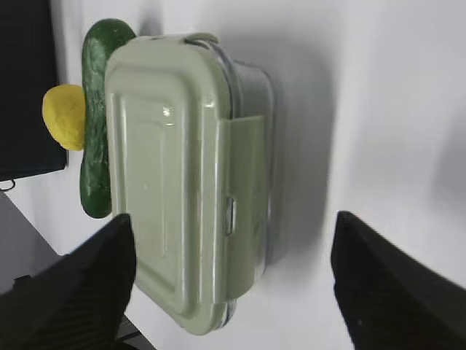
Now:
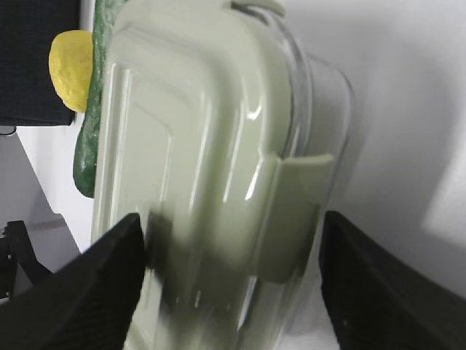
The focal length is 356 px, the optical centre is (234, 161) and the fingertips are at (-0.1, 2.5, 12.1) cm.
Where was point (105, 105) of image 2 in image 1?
[110, 125]
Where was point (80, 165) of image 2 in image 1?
[86, 190]
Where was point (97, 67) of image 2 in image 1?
[91, 106]
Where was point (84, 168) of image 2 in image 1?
[91, 191]
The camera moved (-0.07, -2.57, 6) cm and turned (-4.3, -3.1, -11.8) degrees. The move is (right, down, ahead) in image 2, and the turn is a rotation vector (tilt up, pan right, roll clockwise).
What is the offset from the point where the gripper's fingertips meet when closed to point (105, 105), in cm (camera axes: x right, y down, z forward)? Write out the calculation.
Match in image 1: (110, 125)
Lens distortion: small
Without the rotation = (110, 125) rotated by (4.3, 3.1, 11.8) degrees = (142, 76)
Disparity in x = 142 - 105 = 37 px
Pixels from centre = 142 - 234 = -92 px
Depth = (focal length · move right - pixels from centre · move ahead) / disparity = (356 · (-0.07) - (-92) · 6) / 37 = (-24.92 - (-552)) / 37 = 527.08 / 37 = 14.2 cm
Right of the camera = (x - centre x) · depth / focal length = (105 - 234) · 14.2 / 356 = -5.1 cm
Down from the camera = (y - centre y) · depth / focal length = (105 - 161) · 14.2 / 356 = -2.2 cm
From the fingertips = (right, down, depth) - fingertips = (-5.1, -2.2, 14.2) - (-0.1, 2.5, 12.1) = (-5.0, -4.7, 2.1) cm
Between the fingers? no
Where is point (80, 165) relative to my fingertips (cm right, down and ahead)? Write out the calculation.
Match in image 1: (86, 190)
Lens distortion: small
Without the rotation = (86, 190) rotated by (4.3, 3.1, 11.8) degrees = (108, 135)
Disparity in y = 135 - 165 = -30 px
Pixels from centre = 135 - 161 = -26 px
Depth = (focal length · move down - pixels from centre · move ahead) / disparity = (356 · (-2.57) - (-26) · 6) / (-30) = (-914.92 - (-156)) / (-30) = -758.92 / (-30) = 25.3 cm
Right of the camera = (x - centre x) · depth / focal length = (80 - 234) · 25.3 / 356 = -10.9 cm
Down from the camera = (y - centre y) · depth / focal length = (165 - 161) · 25.3 / 356 = 0.3 cm
From the fingertips = (right, down, depth) - fingertips = (-10.9, 0.3, 25.3) - (-0.1, 2.5, 12.1) = (-10.8, -2.2, 13.2) cm
Between the fingers? no
